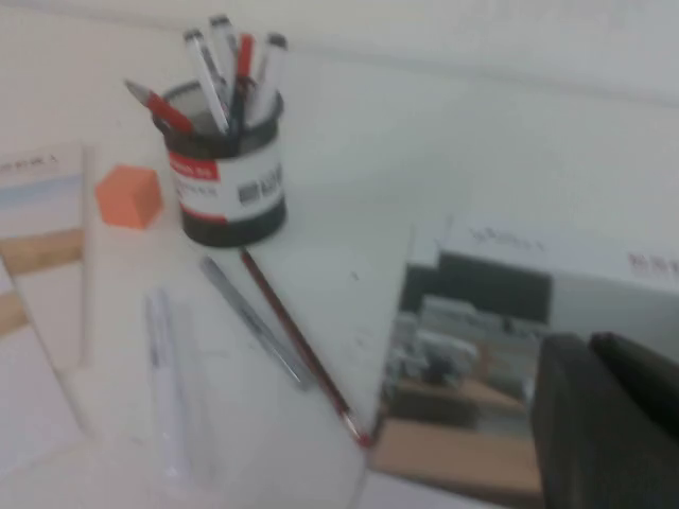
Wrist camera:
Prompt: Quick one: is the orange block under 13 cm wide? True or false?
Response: true

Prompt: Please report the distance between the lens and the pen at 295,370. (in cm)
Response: I'd estimate 39.2 cm.

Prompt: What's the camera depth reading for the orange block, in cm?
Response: 49.2 cm from the camera.

